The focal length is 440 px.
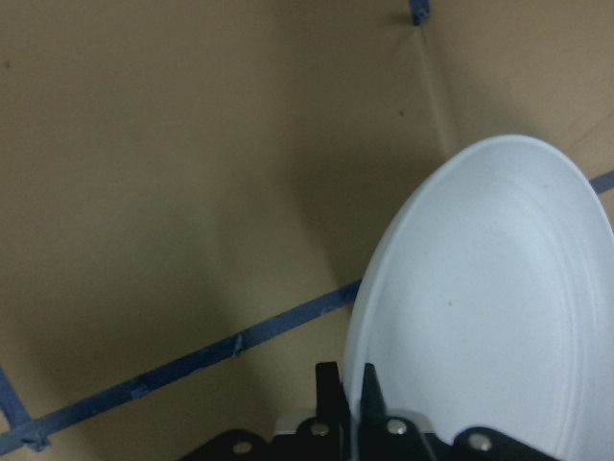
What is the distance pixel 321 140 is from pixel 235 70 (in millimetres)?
50

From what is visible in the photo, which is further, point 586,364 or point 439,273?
point 586,364

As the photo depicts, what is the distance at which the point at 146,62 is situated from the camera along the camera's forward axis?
0.632 feet

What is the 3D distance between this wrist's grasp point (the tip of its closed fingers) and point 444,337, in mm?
84

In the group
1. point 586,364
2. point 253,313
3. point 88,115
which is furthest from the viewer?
point 586,364

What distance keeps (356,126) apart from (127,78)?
0.105 meters

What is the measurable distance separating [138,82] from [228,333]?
0.404 ft

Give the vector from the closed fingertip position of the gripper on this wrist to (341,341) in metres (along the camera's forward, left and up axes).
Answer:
(0.065, -0.003, 0.002)

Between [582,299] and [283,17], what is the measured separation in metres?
0.210

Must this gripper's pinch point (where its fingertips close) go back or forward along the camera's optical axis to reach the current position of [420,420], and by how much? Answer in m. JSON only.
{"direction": "back", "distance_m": 0.036}

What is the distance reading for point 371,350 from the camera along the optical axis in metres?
0.220

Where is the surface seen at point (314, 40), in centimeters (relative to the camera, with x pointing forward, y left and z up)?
(20.5, -0.1, 8.7)

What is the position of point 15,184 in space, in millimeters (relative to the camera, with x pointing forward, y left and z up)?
(191, 128, 19)

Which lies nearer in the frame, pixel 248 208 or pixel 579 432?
pixel 248 208

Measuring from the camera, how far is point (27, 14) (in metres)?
0.180

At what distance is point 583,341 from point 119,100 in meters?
0.263

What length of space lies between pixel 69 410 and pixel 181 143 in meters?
0.135

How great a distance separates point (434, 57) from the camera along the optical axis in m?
0.217

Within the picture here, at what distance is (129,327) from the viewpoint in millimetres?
207

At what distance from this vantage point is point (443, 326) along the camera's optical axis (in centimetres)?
22.3

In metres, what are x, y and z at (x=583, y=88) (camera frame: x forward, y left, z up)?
(0.236, -0.145, 0.075)

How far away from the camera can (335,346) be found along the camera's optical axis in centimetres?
22.7

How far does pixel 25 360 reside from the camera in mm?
201

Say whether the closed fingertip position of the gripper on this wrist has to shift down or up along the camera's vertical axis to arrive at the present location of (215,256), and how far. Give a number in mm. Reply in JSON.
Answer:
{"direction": "up", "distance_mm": 46}

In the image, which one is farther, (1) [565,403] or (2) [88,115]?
(1) [565,403]

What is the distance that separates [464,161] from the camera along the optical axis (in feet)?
0.676

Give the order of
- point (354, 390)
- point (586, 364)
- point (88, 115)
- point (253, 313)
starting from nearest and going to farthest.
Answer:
1. point (354, 390)
2. point (88, 115)
3. point (253, 313)
4. point (586, 364)
